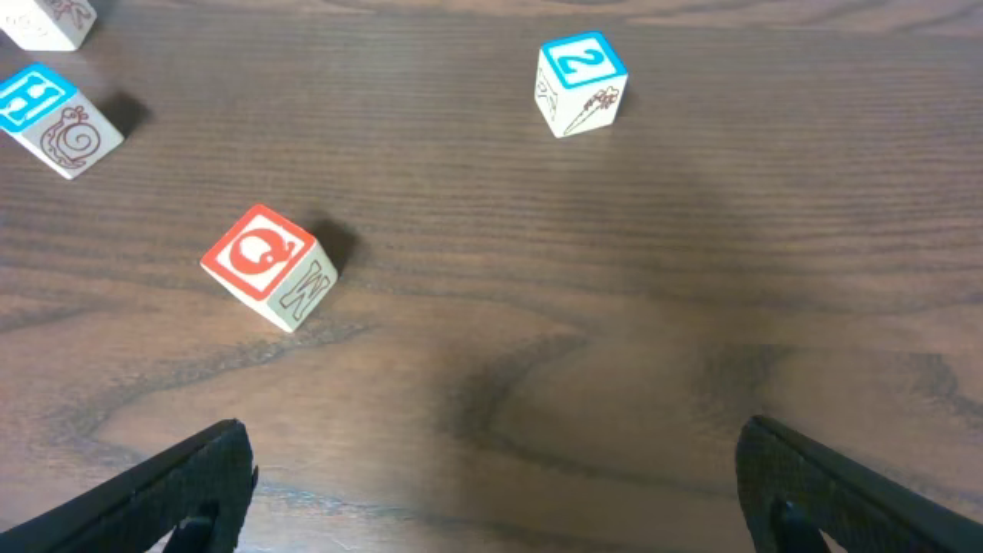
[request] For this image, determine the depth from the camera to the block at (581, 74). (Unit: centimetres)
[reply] 20.8 centimetres
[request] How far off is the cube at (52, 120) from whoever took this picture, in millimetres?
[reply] 204 millimetres
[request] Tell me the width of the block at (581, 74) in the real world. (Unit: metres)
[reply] 0.043 metres
